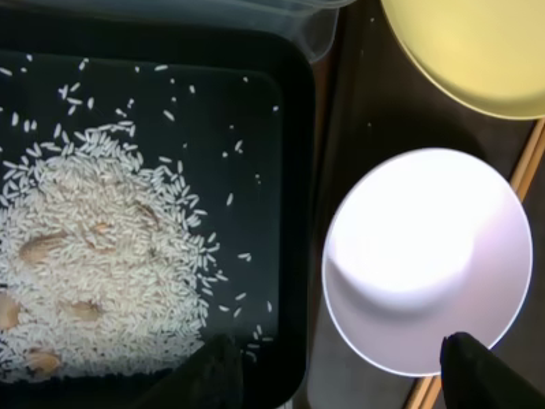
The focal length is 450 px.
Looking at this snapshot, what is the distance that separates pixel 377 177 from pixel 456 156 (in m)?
0.045

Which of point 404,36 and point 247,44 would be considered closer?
point 247,44

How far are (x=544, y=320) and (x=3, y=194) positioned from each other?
33.4cm

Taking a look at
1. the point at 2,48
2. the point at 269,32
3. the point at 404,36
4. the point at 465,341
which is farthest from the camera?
the point at 404,36

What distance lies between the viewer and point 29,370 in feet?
0.806

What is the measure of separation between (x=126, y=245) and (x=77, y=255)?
0.90 inches

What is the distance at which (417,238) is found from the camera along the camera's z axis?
0.266 meters

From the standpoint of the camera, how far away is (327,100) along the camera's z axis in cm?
25.4

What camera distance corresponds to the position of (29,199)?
9.41 inches

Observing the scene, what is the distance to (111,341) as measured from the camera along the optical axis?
0.815ft

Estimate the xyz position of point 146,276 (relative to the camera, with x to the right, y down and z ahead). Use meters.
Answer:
(-0.064, 0.038, 0.243)

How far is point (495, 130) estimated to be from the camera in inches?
10.60

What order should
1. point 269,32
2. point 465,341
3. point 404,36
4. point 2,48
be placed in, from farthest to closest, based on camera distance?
point 404,36
point 2,48
point 269,32
point 465,341

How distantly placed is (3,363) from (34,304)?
0.110ft

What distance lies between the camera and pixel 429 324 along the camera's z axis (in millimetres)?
265

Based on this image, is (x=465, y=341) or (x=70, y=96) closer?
(x=465, y=341)

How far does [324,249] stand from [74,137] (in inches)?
5.56

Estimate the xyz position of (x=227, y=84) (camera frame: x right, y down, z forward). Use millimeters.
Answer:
(-24, -65, 246)

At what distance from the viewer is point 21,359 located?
0.245m

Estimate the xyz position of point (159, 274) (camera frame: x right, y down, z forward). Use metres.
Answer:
(-0.059, 0.037, 0.246)

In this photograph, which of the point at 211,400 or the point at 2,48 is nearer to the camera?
the point at 211,400

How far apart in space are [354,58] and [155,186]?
0.133 meters

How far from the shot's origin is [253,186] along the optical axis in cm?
25.2
